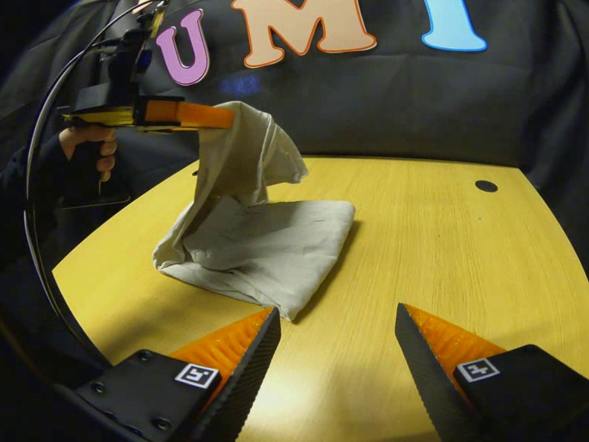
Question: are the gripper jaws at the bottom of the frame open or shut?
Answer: open

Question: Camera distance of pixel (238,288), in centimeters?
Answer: about 31.8 centimetres

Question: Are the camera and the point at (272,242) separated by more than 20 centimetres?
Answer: yes

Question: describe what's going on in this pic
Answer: A hand-held gripper with orange fingers is lifting part of a greyish cloth off a wooden table, with another gripper's open jaws in the foreground.

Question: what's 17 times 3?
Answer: 51

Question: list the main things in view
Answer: grey cloth, wooden table, orange and black grippers, a hand, colourful letters, black backdrop

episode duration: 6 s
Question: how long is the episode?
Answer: 6 s

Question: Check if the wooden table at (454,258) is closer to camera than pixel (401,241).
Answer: yes

